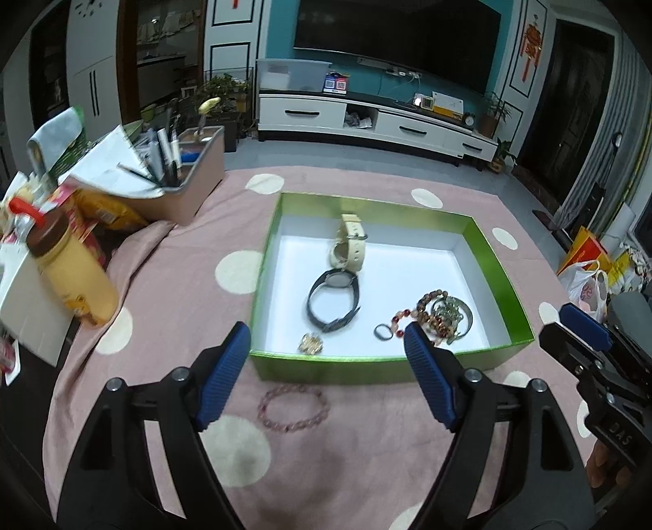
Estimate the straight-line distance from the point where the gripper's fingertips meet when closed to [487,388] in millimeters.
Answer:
88

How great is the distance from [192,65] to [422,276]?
383.6 centimetres

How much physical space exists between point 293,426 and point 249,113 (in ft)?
6.429

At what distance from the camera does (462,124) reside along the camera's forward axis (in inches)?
65.77

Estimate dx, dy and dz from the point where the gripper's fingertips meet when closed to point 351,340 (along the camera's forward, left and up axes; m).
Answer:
(0.120, -0.026, -0.050)

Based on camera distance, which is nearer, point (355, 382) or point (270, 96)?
point (355, 382)

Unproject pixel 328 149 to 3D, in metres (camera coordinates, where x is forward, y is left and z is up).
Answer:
(1.665, -0.016, 0.772)

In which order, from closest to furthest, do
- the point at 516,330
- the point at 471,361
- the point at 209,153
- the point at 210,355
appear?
the point at 210,355 < the point at 471,361 < the point at 516,330 < the point at 209,153

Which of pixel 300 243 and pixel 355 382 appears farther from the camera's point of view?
pixel 300 243

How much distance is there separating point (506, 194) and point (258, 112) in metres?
2.131

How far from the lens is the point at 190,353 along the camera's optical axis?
21.4 centimetres

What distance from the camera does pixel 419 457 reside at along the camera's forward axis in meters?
0.167

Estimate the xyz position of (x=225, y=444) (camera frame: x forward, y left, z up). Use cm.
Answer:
(16.0, 8.7, -16.2)

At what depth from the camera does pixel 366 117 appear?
168.0cm

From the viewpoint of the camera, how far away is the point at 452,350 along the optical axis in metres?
0.250

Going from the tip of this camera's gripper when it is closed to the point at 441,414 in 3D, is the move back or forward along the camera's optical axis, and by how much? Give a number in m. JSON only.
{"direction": "back", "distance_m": 0.067}

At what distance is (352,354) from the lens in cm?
23.9

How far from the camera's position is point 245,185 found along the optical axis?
427 millimetres

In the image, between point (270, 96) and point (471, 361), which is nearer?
point (471, 361)

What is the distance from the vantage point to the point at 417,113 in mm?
1557

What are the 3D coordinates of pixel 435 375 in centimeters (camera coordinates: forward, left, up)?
(7.6, -3.9, -4.2)

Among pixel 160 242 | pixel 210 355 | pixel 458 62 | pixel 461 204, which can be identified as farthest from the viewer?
pixel 458 62

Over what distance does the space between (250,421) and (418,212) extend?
0.314m

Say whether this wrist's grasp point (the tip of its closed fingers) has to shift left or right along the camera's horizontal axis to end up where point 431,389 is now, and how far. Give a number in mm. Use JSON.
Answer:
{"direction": "right", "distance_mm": 39}

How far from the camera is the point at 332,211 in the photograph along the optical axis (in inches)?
12.49

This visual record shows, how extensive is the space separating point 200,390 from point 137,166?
0.382 m

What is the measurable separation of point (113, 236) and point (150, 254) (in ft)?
0.305
